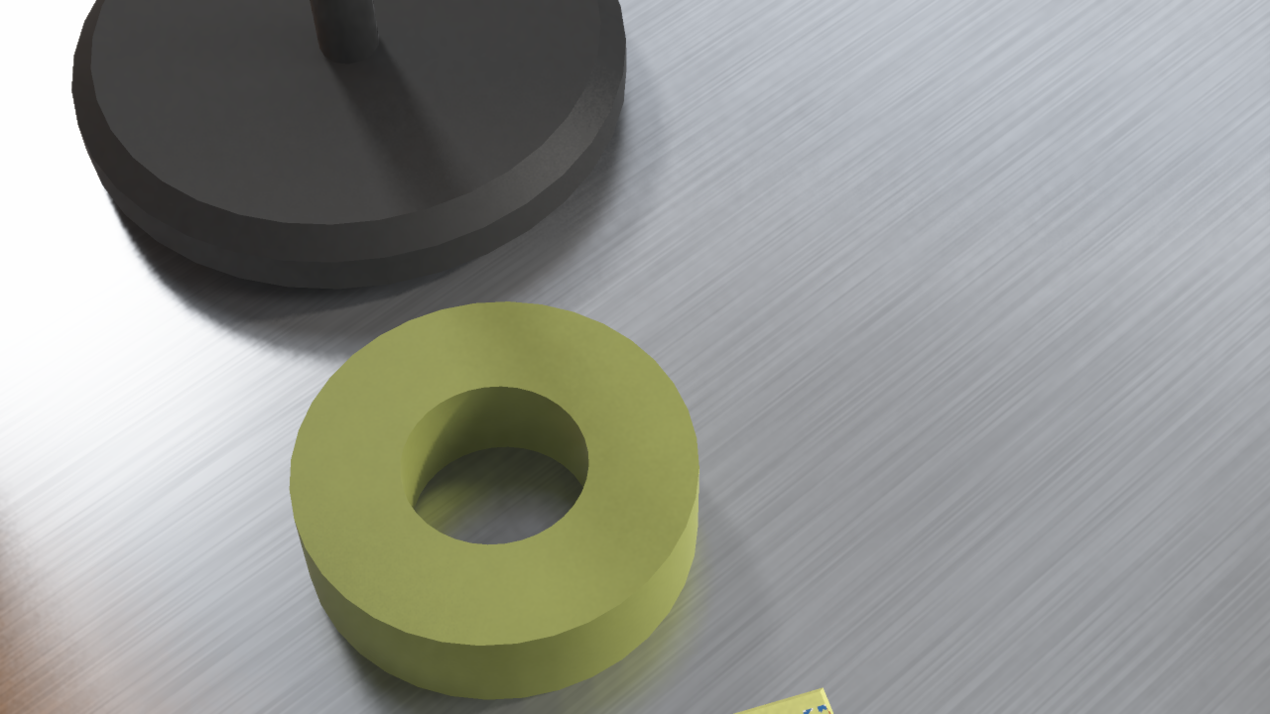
What's the depth to the point at (x=312, y=592), in inches?
Approximately 13.8 inches.
What's the depth to the point at (x=853, y=338), in inches?
Approximately 15.0 inches.
What's the depth to the point at (x=351, y=97), in inches?
Approximately 15.6 inches.
What's the depth to the point at (x=484, y=565), in inches?
Approximately 13.1 inches.
